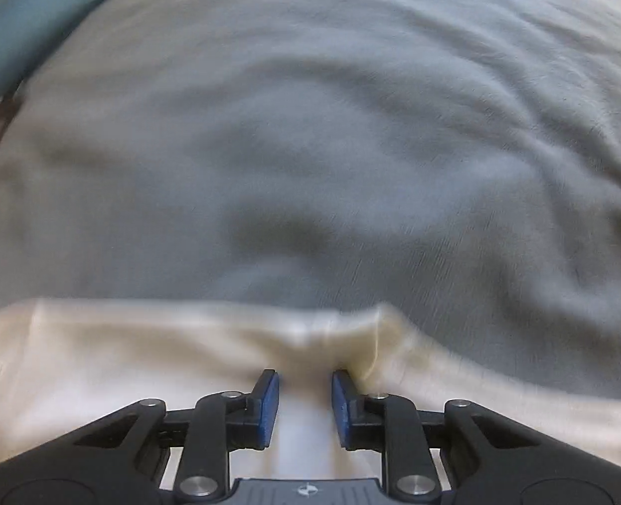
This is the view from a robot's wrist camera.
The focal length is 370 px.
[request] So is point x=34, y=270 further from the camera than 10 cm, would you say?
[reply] yes
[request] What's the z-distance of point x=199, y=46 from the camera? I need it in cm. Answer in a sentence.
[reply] The depth of point x=199, y=46 is 28.9 cm.
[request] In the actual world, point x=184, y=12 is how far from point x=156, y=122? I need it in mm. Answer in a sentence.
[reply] Measured point to point, point x=184, y=12 and point x=156, y=122 are 203 mm apart.
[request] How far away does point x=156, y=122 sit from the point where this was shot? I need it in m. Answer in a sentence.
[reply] The range from the camera to point x=156, y=122 is 0.247 m.
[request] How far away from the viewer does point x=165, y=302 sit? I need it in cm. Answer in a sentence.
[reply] The estimated depth of point x=165, y=302 from the camera is 17.6 cm.
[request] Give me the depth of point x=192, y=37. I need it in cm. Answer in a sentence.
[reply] The camera is separated from point x=192, y=37 by 30.2 cm.
